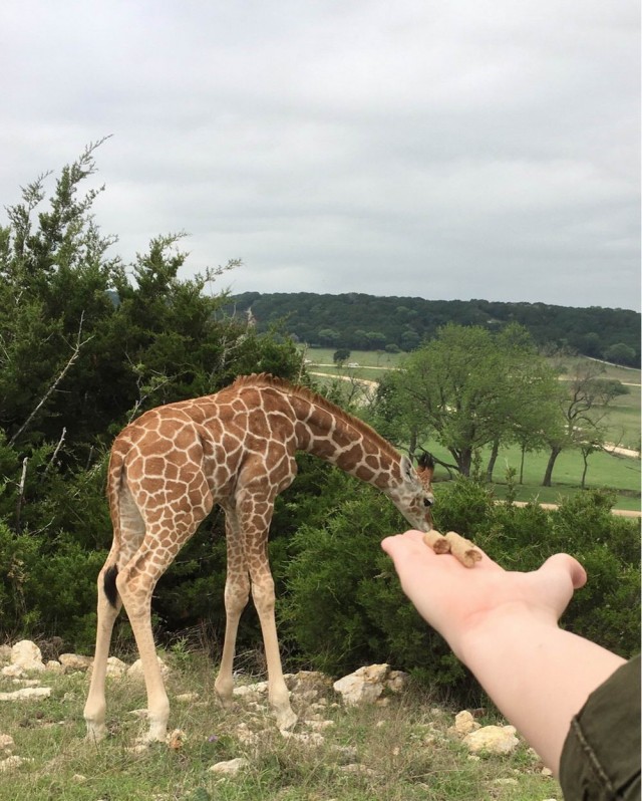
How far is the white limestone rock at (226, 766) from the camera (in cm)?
403.9
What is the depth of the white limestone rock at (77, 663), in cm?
626.2
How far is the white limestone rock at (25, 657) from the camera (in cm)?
607.0
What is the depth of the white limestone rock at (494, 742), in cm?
462.9
